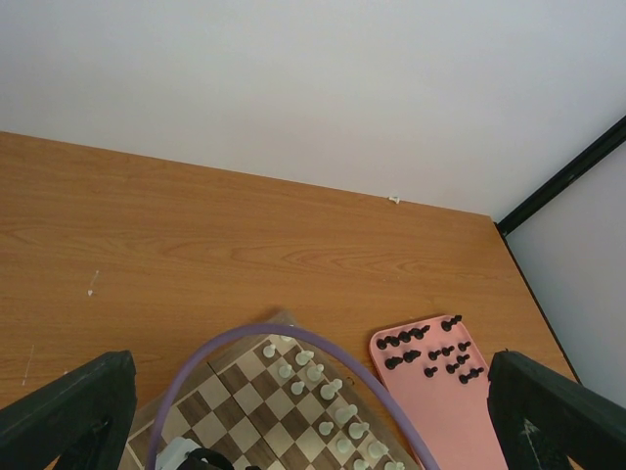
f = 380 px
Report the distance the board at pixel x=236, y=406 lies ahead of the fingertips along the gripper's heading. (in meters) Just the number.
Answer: 0.266
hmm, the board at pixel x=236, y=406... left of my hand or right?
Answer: left
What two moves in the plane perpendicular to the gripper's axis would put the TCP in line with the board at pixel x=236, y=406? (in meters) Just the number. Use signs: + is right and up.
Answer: [-0.093, -0.317]
